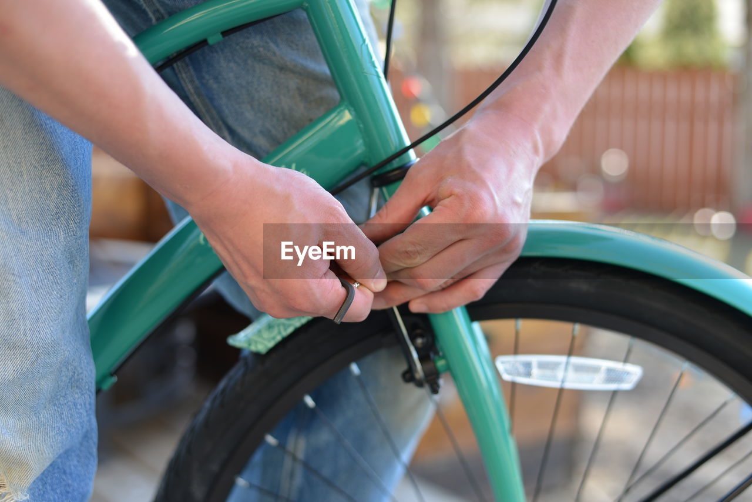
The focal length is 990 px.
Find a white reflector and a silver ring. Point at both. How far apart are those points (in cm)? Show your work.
White reflector: pixel (574, 372), depth ~ 63.7 cm
Silver ring: pixel (346, 301), depth ~ 49.6 cm
Offset in the image plane ~ 15.2 cm
Depth offset = 63.7 - 49.6 = 14.1 cm
Total distance = sqrt(offset in the image plane**2 + depth offset**2) = sqrt(15.2**2 + 14.1**2) = 20.7 cm
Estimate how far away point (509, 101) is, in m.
0.553
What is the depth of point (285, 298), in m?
0.494
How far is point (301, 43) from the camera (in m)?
0.594
